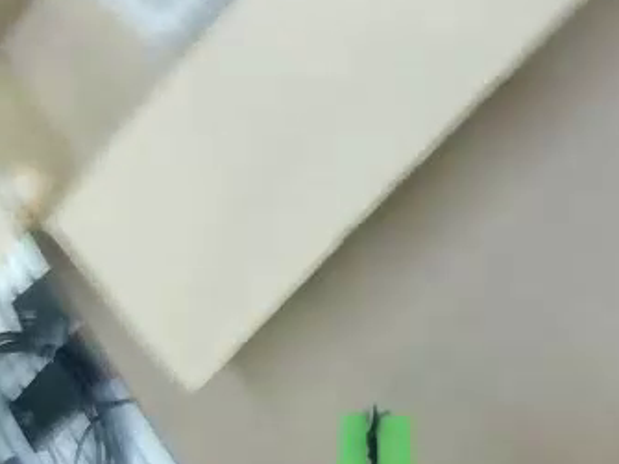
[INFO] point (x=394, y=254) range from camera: 15.3 in
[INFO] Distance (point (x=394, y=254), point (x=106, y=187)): 6.7 in
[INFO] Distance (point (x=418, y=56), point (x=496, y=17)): 1.6 in
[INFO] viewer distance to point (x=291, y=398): 15.7 in
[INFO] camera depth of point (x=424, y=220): 15.2 in
